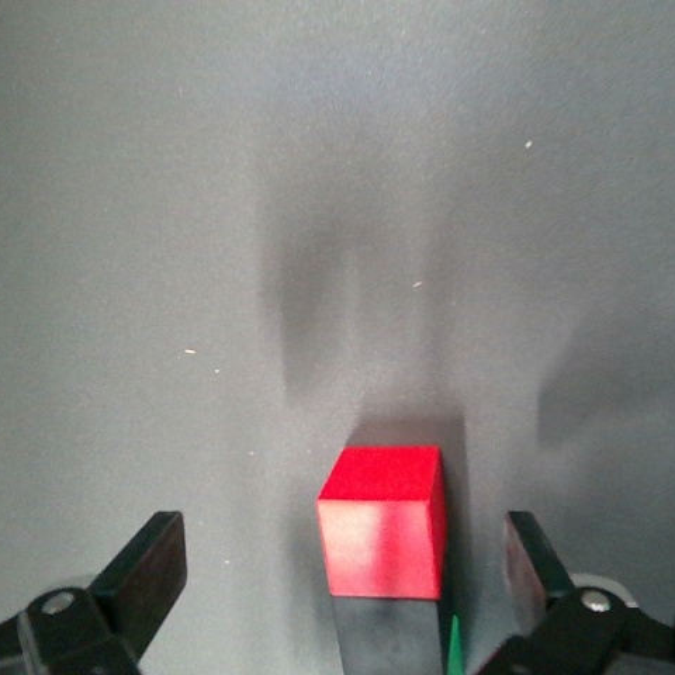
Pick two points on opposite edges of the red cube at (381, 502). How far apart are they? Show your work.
True size ≈ 4.7 cm
Endpoints: (381, 447), (381, 596)
Size in the image = 596 - 447 = 149 px
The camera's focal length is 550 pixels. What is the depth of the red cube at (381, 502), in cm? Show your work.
Distance = focal length * true size / size in the image = 550 * 4.7 / 149 = 17.3 cm
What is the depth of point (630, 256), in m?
0.16
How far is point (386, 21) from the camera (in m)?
0.16
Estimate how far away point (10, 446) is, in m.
0.23
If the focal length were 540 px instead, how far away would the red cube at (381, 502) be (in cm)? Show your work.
Distance = focal length * true size / size in the image = 540 * 4.7 / 149 = 17.0 cm
